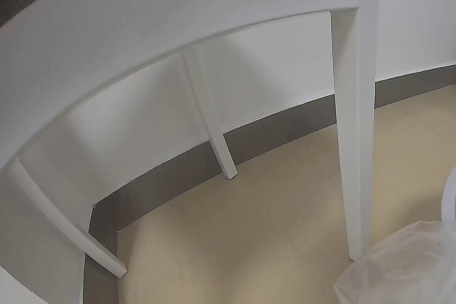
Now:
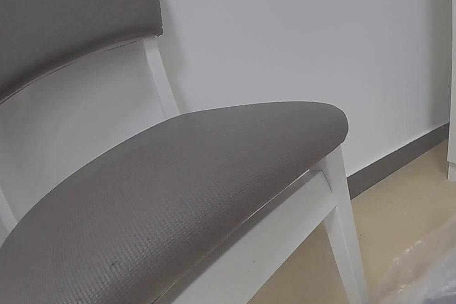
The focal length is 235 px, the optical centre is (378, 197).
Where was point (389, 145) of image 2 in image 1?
[413, 65]
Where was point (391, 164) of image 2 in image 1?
[411, 87]
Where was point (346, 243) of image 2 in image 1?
[358, 83]
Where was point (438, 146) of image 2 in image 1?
out of view
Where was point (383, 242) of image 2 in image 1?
[390, 161]
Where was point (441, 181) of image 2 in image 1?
out of view
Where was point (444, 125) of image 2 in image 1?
out of view
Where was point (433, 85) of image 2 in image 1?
out of view
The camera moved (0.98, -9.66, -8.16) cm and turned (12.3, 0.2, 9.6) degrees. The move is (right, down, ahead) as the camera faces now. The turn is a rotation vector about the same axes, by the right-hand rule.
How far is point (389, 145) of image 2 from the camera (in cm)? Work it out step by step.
In image 1: (413, 65)
Lens distortion: too large to triangulate
Estimated depth: about 89.1 cm
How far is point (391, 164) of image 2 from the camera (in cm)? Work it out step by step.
In image 1: (411, 87)
Lens distortion: too large to triangulate
Estimated depth: about 93.2 cm
